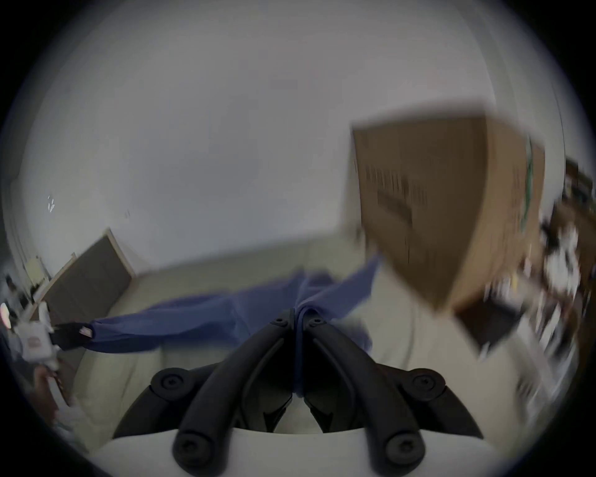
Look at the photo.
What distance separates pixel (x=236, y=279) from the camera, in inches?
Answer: 24.5
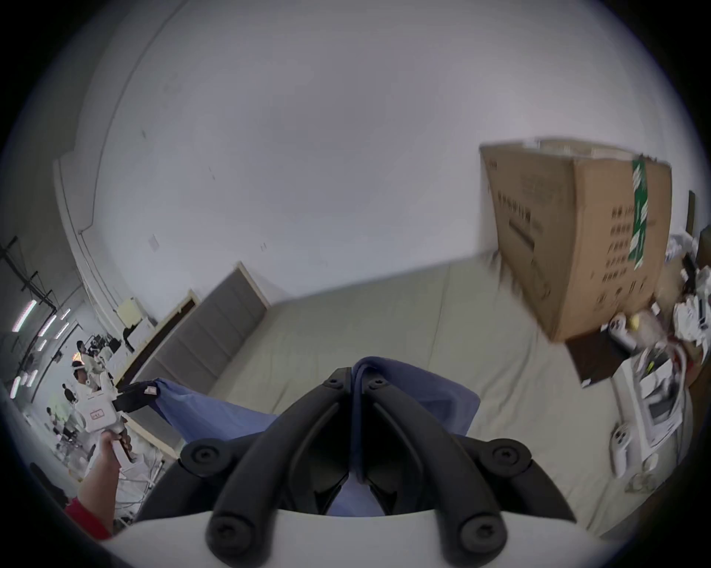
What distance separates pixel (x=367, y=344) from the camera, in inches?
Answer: 30.2
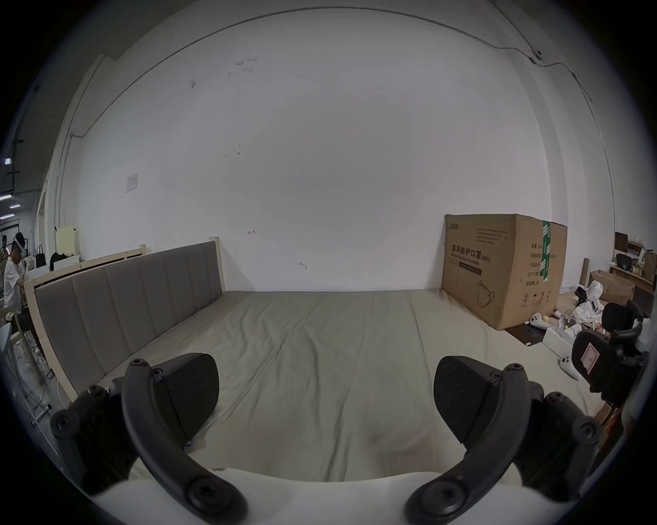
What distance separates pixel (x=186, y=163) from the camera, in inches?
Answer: 43.0
